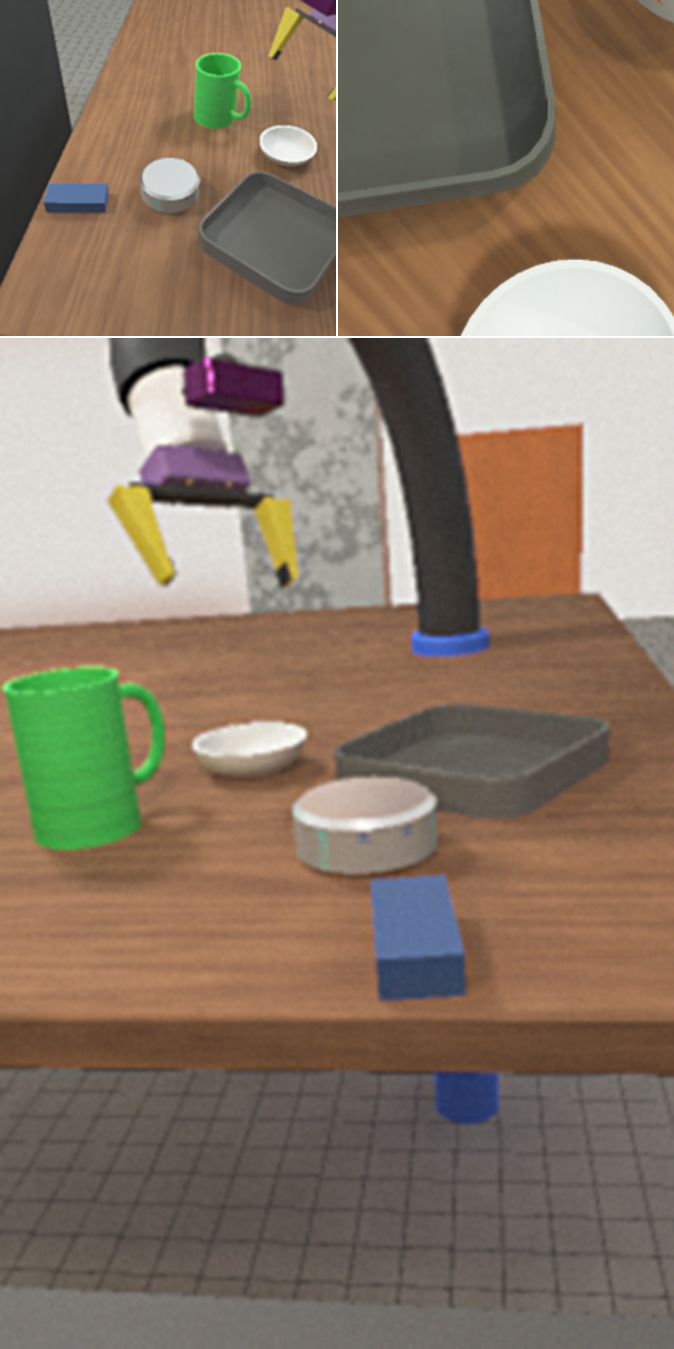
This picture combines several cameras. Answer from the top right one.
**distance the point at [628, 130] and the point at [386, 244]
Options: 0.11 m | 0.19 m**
0.11 m

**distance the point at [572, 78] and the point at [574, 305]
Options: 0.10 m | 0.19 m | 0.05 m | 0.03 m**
0.10 m

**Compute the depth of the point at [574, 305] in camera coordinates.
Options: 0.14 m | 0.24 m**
0.24 m

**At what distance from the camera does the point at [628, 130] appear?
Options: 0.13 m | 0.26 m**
0.26 m

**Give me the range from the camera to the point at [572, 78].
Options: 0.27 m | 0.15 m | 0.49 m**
0.27 m

